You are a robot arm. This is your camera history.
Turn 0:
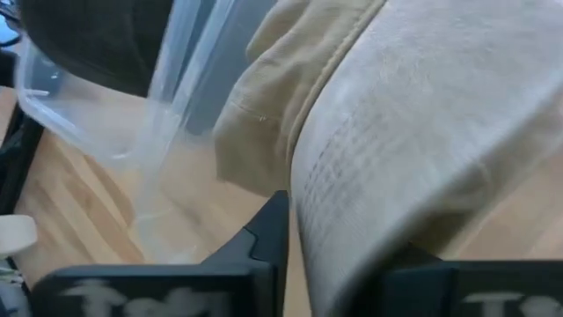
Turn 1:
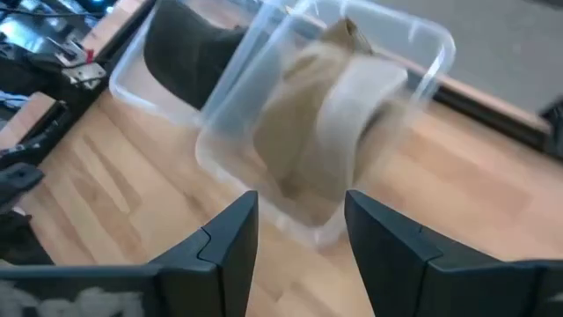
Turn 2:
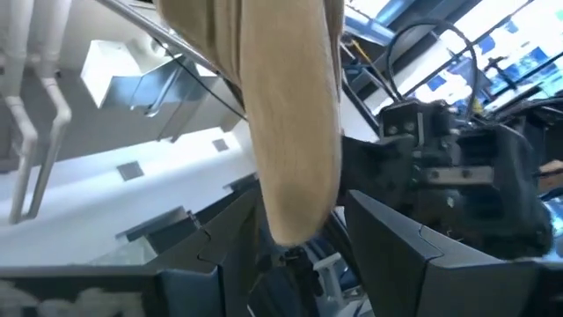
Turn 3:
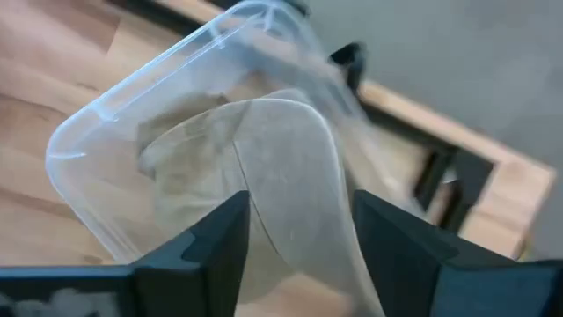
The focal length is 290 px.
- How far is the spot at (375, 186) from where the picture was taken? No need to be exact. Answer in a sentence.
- The distance from the camera to the spot at (375, 186) is 360 millimetres.
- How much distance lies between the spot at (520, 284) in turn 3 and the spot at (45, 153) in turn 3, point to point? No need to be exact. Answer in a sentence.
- In the real scene, the spot at (520, 284) in turn 3 and the spot at (45, 153) in turn 3 are separated by 398 millimetres, point to point.
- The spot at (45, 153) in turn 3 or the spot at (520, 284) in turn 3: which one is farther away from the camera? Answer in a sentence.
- Depth comparison of the spot at (45, 153) in turn 3 and the spot at (520, 284) in turn 3: the farther is the spot at (45, 153) in turn 3.
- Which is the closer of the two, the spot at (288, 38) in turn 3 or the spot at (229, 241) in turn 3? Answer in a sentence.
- Of the spot at (229, 241) in turn 3 and the spot at (288, 38) in turn 3, the one nearer the lens is the spot at (229, 241) in turn 3.
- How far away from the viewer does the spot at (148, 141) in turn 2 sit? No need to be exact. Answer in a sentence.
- Along the camera's viewing axis, the spot at (148, 141) in turn 2 is 3685 millimetres out.
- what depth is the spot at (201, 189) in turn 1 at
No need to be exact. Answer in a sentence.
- The camera is separated from the spot at (201, 189) in turn 1 by 477 millimetres.
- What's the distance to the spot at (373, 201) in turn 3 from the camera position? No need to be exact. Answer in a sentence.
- The spot at (373, 201) in turn 3 is at a depth of 92 millimetres.
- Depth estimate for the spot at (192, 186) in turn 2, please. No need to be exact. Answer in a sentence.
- Along the camera's viewing axis, the spot at (192, 186) in turn 2 is 3720 millimetres out.
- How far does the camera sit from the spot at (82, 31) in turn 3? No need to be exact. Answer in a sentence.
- The spot at (82, 31) in turn 3 is at a depth of 300 millimetres.
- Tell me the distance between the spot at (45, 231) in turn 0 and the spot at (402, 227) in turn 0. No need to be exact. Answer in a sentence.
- The spot at (45, 231) in turn 0 and the spot at (402, 227) in turn 0 are 658 millimetres apart.
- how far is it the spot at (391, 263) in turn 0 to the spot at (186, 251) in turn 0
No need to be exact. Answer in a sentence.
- The actual distance between the spot at (391, 263) in turn 0 and the spot at (186, 251) in turn 0 is close to 354 millimetres.
